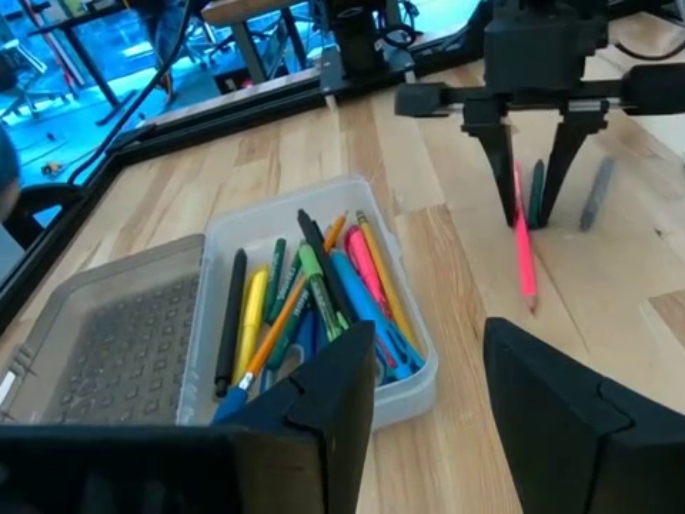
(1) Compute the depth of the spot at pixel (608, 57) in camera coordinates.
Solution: Roughly 48.8 cm
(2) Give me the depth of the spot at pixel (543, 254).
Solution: Roughly 29.4 cm
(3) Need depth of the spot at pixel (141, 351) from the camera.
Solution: Roughly 34.3 cm
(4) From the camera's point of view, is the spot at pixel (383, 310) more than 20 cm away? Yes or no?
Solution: Yes
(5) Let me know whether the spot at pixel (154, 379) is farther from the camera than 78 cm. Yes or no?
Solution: No
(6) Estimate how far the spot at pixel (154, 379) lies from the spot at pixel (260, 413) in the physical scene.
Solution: Roughly 28.4 cm
